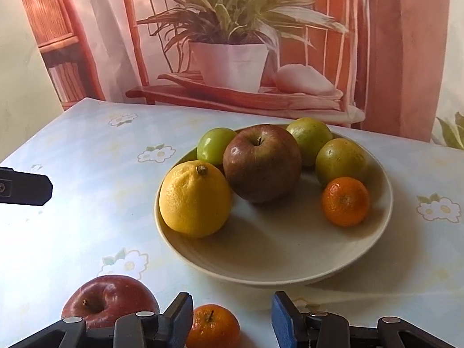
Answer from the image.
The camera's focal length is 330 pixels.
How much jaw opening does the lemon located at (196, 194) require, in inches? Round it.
2
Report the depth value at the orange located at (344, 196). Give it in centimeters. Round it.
24
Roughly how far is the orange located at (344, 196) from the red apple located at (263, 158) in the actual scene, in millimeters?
67
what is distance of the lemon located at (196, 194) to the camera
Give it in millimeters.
226
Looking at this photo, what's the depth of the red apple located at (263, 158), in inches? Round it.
10
